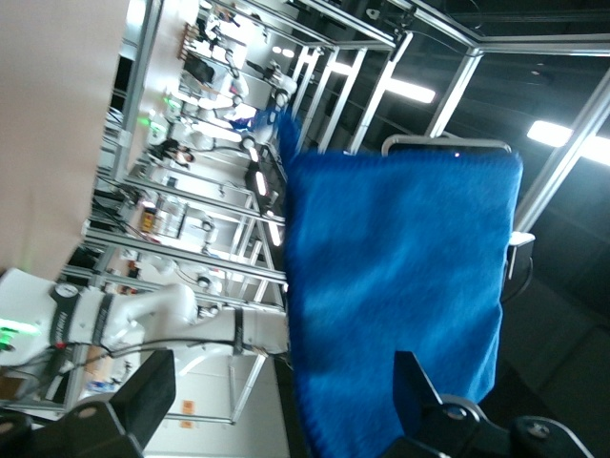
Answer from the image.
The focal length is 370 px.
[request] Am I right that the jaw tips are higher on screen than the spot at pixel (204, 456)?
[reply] Yes.
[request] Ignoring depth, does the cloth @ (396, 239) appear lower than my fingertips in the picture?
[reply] No.
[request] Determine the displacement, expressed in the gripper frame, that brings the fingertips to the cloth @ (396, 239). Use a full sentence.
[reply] Relative to the jaws and in their own frame, the cloth @ (396, 239) is 0.050 m right, 0.059 m up and 0.007 m forward.
